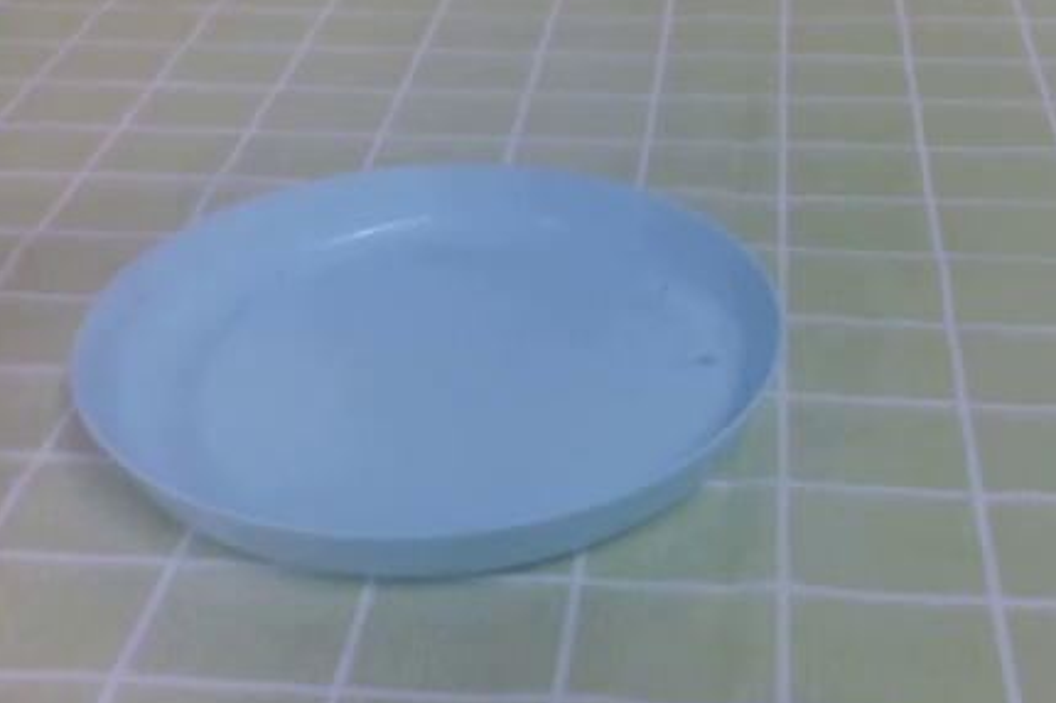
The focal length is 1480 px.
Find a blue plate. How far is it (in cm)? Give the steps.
Location: (423, 367)
Edges: (72, 388), (779, 356)
Apparent size = sqrt((779 - 72)**2 + (388 - 356)**2) = 708 px
True size ~ 19.0 cm
Depth = focal length * true size / apparent size = 1480 * 19.0 / 708 = 39.7 cm
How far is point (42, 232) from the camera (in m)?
0.501
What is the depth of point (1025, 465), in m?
0.394
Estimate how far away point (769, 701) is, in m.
0.328
